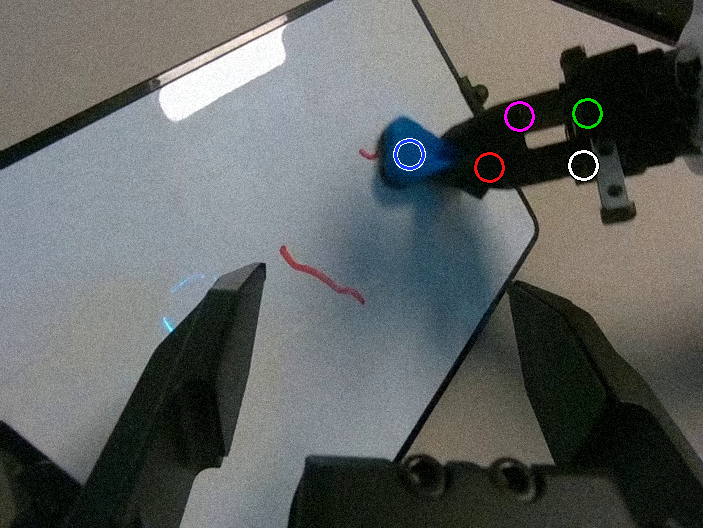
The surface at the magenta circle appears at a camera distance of 22.8cm.
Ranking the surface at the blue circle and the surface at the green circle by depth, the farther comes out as the surface at the blue circle.
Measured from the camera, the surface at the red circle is 23.8cm away.
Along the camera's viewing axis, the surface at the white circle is 21.1cm out.
